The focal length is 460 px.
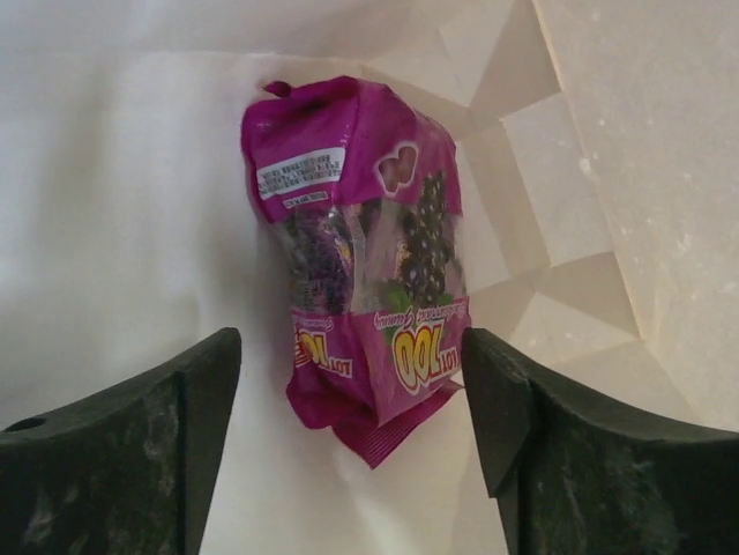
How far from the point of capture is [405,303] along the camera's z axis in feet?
0.694

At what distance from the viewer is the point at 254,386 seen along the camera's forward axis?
0.696 ft

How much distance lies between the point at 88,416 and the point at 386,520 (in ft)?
0.798

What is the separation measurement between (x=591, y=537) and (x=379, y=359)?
0.121m

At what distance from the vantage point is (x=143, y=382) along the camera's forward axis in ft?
0.317

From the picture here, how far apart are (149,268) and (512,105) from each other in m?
0.242

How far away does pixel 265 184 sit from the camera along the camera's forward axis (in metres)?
0.201

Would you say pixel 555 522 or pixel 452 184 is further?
pixel 452 184

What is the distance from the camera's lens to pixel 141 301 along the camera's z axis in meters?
0.175

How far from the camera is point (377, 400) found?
179mm

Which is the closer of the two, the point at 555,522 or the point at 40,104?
the point at 555,522

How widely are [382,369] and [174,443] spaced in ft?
0.339

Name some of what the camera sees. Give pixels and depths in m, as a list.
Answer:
- purple bag (359, 231): 0.191 m

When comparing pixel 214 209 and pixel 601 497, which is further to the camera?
pixel 214 209

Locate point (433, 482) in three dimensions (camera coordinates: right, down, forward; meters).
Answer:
(0.045, 0.147, 0.327)

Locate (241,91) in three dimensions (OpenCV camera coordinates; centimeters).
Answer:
(-6.5, -9.4, 22.7)

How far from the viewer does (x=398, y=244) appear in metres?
0.209

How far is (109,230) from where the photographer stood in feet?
0.551
